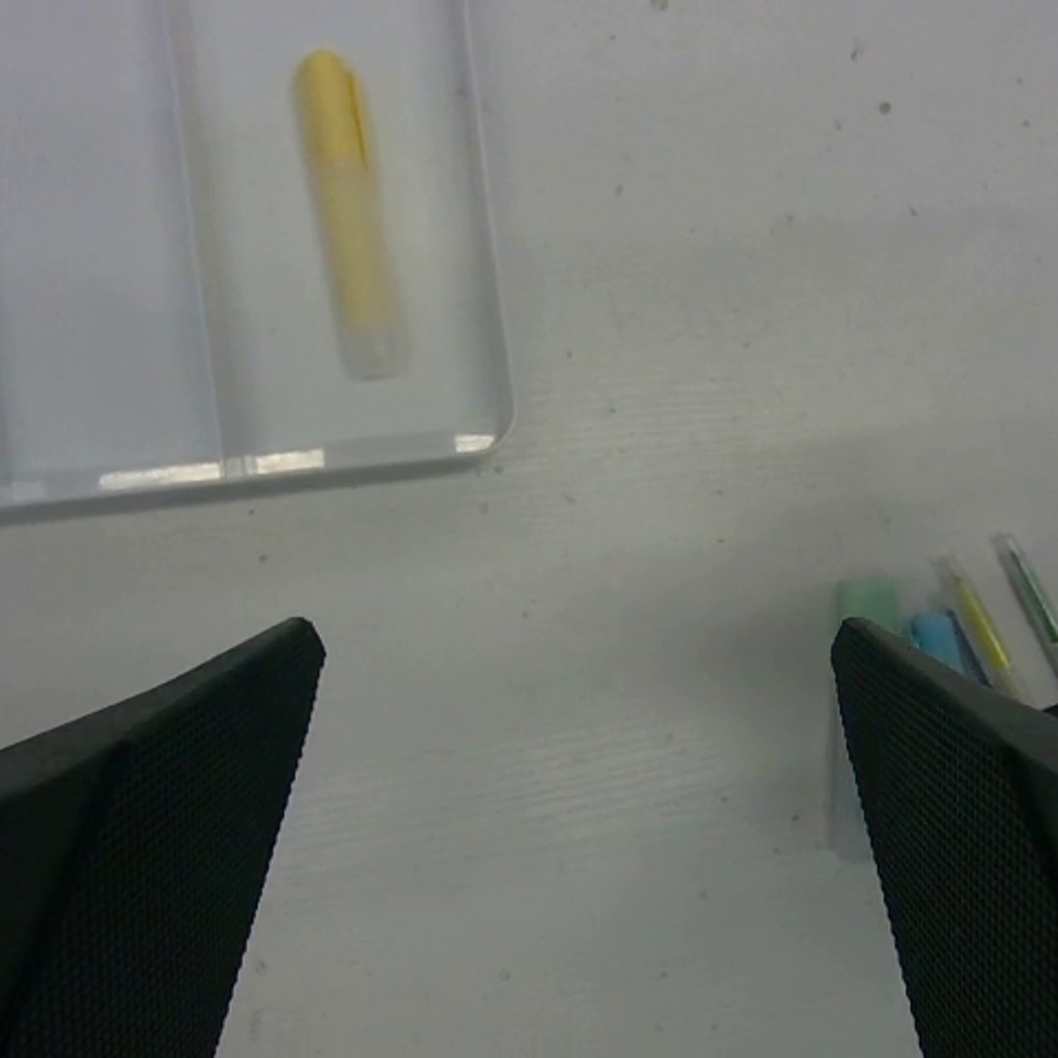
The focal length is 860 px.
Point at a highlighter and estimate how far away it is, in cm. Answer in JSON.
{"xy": [342, 164], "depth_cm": 31.6}
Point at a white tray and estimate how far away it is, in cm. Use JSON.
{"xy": [117, 325], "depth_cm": 31.2}
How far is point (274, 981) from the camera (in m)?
0.32
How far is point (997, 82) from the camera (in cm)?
38.8
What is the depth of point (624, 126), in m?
0.35
